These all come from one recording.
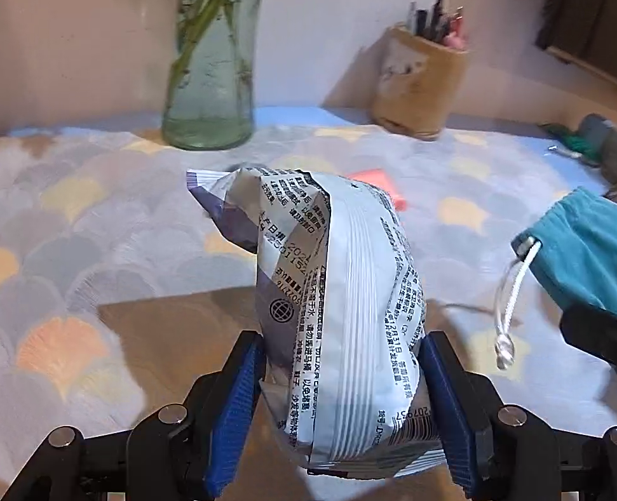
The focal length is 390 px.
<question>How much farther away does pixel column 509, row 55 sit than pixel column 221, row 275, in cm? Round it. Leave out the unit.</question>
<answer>25</answer>
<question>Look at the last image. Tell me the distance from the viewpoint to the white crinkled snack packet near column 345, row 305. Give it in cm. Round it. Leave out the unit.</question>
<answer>10</answer>
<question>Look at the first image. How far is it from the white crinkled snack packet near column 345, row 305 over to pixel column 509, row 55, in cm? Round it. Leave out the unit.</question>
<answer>58</answer>
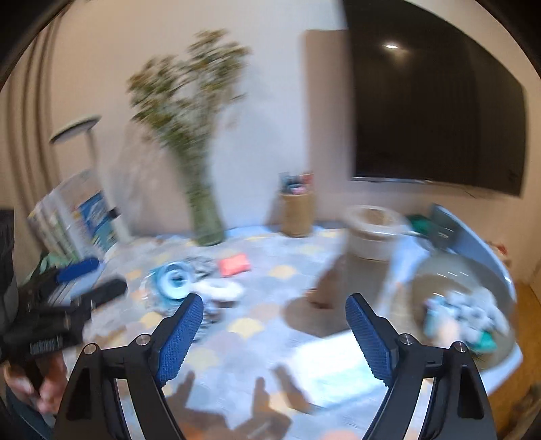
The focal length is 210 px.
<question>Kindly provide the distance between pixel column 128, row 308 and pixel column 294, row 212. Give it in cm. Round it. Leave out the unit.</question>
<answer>45</answer>
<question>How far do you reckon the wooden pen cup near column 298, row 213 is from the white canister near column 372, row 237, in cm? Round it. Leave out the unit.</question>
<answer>33</answer>
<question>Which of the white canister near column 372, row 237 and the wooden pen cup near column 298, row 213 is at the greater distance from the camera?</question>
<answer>wooden pen cup</answer>
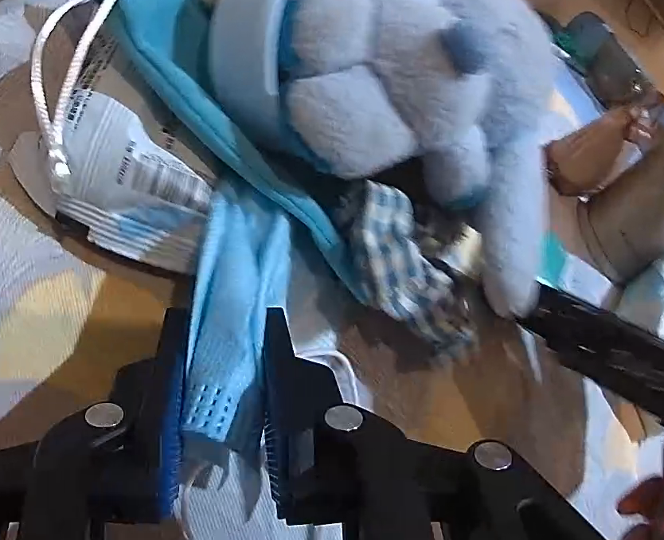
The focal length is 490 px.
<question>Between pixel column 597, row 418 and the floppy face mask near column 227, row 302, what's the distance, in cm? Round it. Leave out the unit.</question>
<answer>23</answer>
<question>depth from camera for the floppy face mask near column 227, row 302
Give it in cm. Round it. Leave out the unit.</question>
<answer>11</answer>
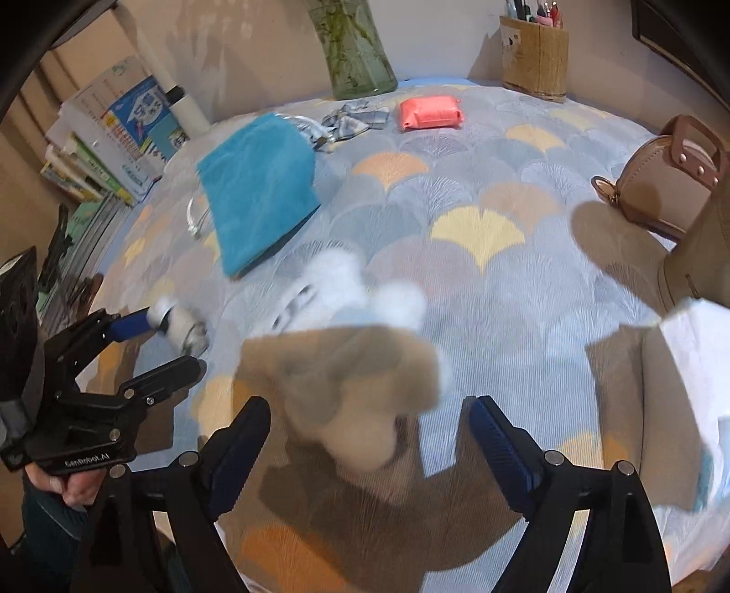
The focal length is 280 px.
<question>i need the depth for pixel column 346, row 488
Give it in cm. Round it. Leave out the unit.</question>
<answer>11</answer>
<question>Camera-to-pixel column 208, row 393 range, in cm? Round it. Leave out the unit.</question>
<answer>15</answer>
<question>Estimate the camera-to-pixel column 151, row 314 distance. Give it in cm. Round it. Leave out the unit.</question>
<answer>16</answer>
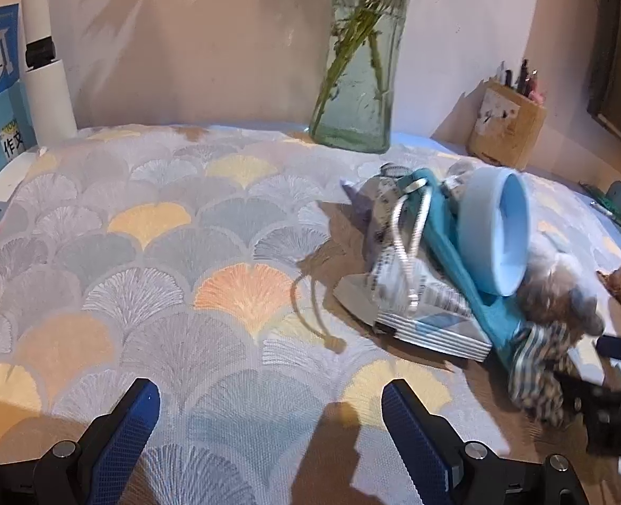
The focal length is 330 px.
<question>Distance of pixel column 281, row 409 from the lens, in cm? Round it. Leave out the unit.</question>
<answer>12</answer>
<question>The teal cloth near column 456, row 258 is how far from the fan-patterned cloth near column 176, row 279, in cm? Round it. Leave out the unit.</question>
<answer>14</answer>
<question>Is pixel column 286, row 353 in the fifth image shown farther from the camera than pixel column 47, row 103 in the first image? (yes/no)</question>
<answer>no</answer>
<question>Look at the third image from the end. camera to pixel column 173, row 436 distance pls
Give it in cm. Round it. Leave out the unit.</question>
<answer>8</answer>
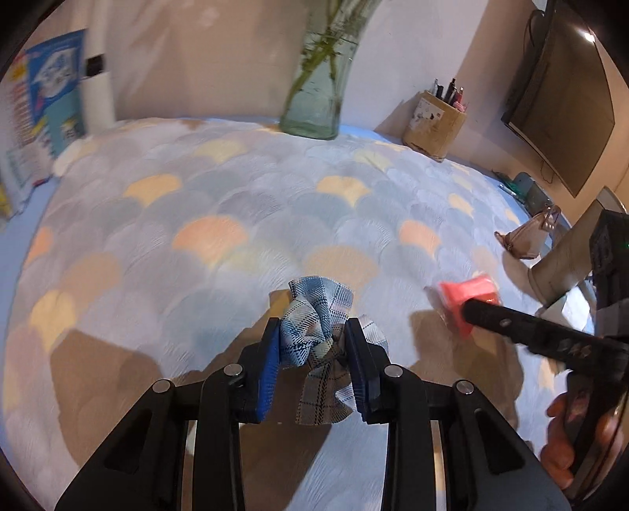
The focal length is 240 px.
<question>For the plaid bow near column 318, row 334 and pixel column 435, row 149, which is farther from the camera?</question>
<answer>pixel column 435, row 149</answer>
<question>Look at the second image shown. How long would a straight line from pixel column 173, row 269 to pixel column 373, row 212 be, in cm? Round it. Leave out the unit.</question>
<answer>34</answer>
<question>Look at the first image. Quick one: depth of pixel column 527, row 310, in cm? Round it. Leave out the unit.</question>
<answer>26</answer>
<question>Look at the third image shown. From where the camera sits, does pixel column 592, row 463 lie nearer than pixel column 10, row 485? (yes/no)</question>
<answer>no</answer>
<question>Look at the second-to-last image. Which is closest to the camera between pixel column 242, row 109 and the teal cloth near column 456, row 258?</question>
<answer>teal cloth near column 456, row 258</answer>
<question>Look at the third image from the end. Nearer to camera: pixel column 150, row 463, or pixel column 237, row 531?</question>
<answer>pixel column 237, row 531</answer>
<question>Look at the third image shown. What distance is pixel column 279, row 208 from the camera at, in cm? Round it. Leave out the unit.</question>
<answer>13</answer>
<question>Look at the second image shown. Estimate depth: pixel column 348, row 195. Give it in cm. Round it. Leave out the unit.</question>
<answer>57</answer>
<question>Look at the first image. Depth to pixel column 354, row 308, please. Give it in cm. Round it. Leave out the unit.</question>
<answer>10</answer>
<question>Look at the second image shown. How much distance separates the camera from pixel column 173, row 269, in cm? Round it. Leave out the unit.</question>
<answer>35</answer>
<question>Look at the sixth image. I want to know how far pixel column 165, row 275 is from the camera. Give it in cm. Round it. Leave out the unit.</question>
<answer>14</answer>
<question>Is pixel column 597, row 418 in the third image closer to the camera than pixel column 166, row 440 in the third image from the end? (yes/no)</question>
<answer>no</answer>
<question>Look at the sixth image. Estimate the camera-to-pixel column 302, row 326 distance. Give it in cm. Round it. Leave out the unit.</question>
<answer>11</answer>
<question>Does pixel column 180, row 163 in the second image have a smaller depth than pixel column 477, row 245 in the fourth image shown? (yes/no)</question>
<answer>no</answer>
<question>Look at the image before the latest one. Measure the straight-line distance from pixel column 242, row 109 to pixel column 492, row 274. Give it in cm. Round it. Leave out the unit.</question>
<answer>33</answer>
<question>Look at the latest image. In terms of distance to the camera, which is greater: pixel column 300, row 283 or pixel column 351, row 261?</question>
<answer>pixel column 351, row 261</answer>
